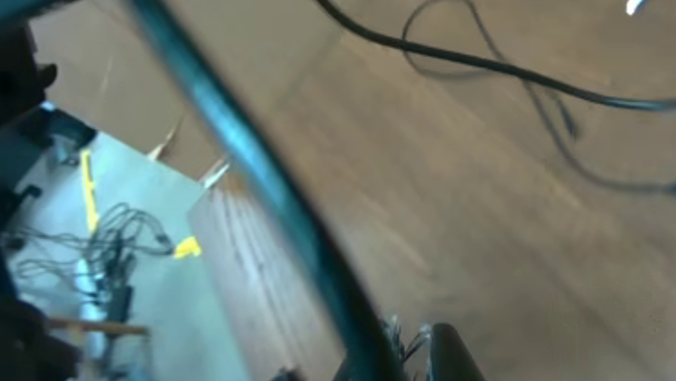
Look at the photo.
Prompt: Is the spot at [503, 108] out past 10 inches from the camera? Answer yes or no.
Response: yes

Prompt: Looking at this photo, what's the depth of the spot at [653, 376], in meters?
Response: I'd say 0.459 meters.

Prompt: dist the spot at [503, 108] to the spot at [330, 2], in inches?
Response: Somewhere around 14.9 inches.

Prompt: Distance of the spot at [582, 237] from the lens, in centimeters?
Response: 54.6 centimeters, roughly.

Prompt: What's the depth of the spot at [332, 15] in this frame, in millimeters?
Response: Close to 920 millimeters.

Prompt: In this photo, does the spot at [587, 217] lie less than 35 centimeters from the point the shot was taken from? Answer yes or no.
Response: no

